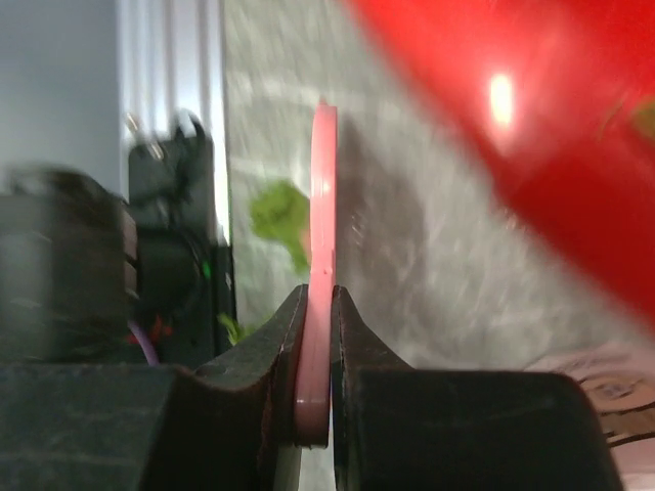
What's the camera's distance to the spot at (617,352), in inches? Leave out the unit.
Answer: 8.6
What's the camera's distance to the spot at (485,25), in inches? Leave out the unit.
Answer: 9.4
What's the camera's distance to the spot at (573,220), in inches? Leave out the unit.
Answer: 8.7
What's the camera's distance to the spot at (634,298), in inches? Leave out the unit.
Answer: 8.5
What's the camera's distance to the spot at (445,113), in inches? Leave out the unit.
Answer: 9.8
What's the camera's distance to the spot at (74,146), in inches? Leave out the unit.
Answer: 12.9
